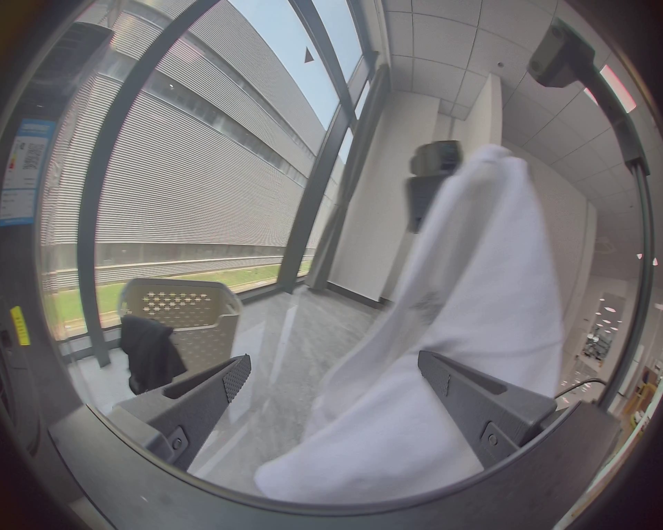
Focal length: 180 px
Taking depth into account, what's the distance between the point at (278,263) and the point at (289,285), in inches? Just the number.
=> 9.9
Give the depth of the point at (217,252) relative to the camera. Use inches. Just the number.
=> 34.8
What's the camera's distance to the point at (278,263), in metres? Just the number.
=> 1.561
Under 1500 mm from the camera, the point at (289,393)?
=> yes
